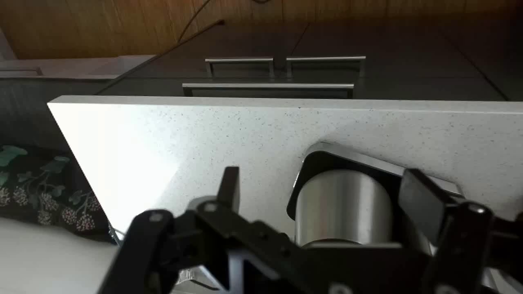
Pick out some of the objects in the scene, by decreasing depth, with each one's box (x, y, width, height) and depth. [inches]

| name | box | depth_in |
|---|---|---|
| dark floral fabric | [0, 145, 112, 97] | 49.5 |
| dark cabinet | [130, 24, 176, 54] | 33.8 |
| dark cabinet | [293, 21, 188, 57] | 30.3 |
| stainless steel cylinder | [295, 170, 98, 76] | 16.8 |

